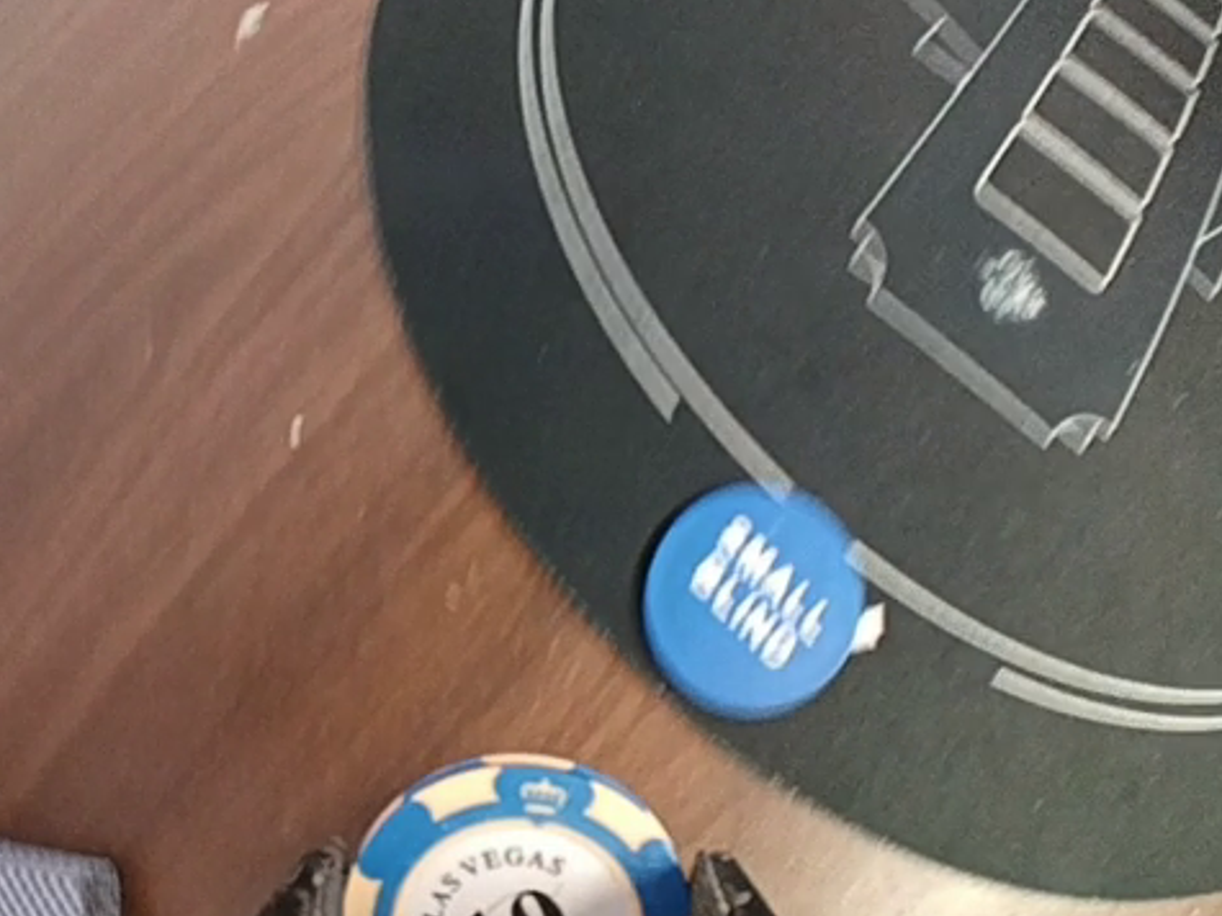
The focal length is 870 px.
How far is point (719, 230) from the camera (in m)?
0.21
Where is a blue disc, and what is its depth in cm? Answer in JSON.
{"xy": [752, 605], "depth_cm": 18.0}
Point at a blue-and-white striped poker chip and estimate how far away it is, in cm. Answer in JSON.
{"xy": [518, 901], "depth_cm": 8.3}
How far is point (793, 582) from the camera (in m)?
0.18
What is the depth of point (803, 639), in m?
0.18
